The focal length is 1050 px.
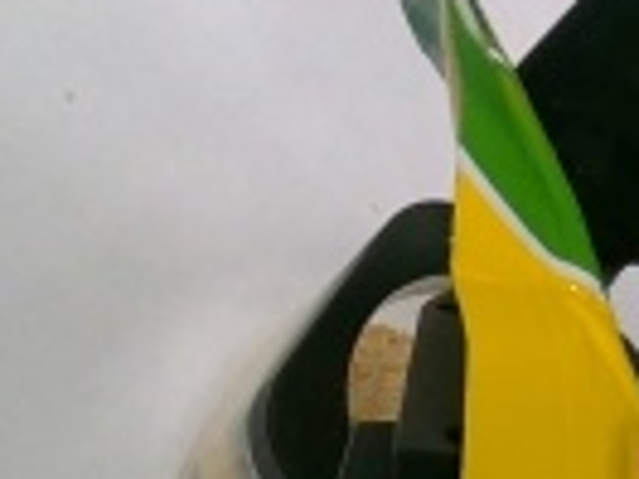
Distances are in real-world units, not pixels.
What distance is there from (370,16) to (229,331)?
11.4 centimetres

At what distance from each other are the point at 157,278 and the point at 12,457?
0.189 ft

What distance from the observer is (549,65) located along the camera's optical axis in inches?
8.19

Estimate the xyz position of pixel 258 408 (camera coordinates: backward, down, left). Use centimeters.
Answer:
(-20.6, 3.3, 1.1)

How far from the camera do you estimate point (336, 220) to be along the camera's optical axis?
308mm

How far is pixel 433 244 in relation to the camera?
0.219m

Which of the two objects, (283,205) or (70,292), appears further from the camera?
(283,205)

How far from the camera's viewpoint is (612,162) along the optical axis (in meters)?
0.213

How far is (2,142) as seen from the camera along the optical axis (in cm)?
28.5

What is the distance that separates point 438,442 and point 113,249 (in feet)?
0.675

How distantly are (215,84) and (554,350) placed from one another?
228 millimetres

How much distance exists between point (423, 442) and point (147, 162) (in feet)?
0.715

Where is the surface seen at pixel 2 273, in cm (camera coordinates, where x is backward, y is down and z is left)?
(-27.3, 0.9, 7.5)

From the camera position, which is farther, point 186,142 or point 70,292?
point 186,142

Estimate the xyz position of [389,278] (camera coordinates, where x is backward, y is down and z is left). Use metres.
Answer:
(-0.214, 0.008, -0.015)

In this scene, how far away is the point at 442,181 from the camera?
1.066 feet

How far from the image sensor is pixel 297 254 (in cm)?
30.1

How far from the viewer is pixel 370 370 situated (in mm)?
203

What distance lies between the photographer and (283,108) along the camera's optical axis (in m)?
0.316
